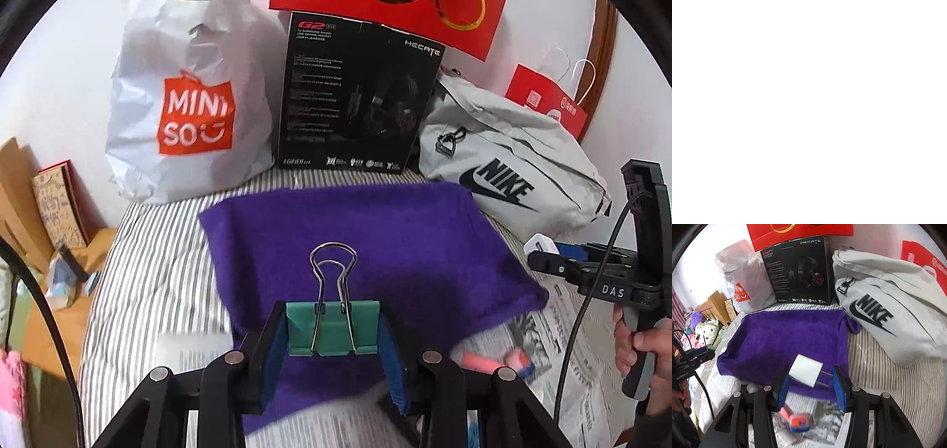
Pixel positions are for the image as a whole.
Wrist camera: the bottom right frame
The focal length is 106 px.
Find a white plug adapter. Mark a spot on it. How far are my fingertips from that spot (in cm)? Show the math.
Where the fingertips would meet: pixel (812, 370), depth ~ 12.9 cm
White plug adapter: pixel (805, 372), depth ~ 10.0 cm
Forward = object depth - fingertip depth = 10.0 - 12.9 = -2.9 cm
Right of the fingertips ~ -0.7 cm
Down from the fingertips ~ -0.7 cm
Total distance = sqrt(forward**2 + right**2 + down**2) = sqrt((-2.9)**2 + (-0.7)**2 + (-0.7)**2) = 3.1 cm
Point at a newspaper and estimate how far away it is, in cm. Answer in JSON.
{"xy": [843, 430], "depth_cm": 13.2}
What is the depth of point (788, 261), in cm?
24.2
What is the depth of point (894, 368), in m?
0.18
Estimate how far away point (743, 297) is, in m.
0.30
